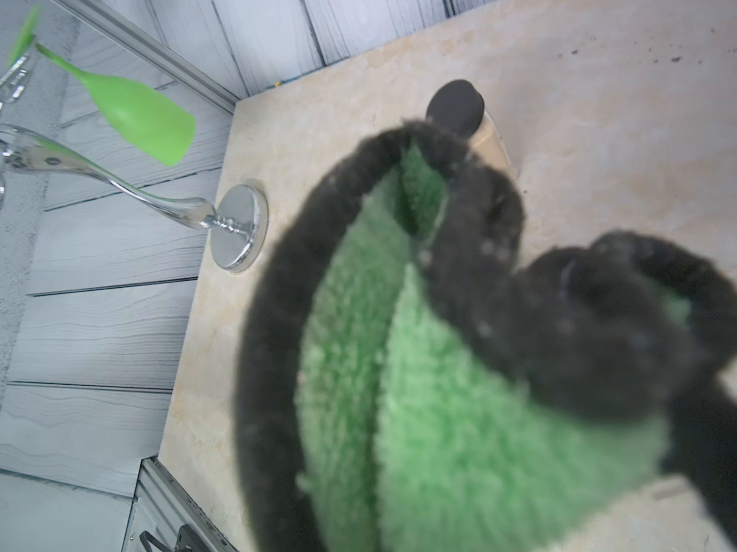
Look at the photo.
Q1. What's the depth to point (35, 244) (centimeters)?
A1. 51.8

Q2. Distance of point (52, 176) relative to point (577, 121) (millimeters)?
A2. 711

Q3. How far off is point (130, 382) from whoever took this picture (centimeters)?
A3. 62.2

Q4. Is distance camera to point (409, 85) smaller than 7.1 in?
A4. No.

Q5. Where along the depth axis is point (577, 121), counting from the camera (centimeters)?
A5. 27.1

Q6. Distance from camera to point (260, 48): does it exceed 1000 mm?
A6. No.

